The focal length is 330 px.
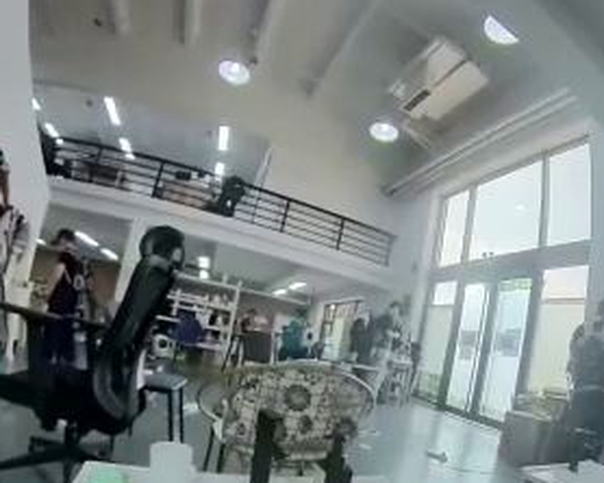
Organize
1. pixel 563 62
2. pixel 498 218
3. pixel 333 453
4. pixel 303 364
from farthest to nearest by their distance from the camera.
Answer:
pixel 498 218 > pixel 563 62 > pixel 303 364 > pixel 333 453

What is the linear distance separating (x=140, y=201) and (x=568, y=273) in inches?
261.11

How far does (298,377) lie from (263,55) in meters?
6.454

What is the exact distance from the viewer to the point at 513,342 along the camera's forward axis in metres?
3.924

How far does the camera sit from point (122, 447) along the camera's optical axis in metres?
1.554

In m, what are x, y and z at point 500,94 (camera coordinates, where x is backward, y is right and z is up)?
(-4.899, 3.121, 2.617)

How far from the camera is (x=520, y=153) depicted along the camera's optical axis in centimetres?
471.3

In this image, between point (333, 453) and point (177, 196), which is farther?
point (177, 196)

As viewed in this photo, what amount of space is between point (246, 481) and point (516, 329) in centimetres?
471.6

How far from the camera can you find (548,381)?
3.187 m

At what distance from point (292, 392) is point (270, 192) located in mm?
5800

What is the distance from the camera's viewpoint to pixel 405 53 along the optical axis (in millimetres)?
5146

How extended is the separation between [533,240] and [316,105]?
4.631 m

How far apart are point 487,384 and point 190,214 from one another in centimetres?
560.6

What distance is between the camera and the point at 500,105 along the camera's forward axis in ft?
15.744

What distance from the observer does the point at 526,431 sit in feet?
7.824

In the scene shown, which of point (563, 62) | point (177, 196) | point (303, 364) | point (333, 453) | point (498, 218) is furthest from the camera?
point (177, 196)

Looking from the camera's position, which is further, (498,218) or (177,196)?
(177,196)

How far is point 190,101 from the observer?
5.946 meters

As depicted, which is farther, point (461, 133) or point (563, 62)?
point (461, 133)

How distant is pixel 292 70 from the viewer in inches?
243.06

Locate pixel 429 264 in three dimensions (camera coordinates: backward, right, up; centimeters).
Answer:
(-605.4, 242.7, -36.8)

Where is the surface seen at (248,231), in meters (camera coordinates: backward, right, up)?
(-6.138, -0.960, 0.189)
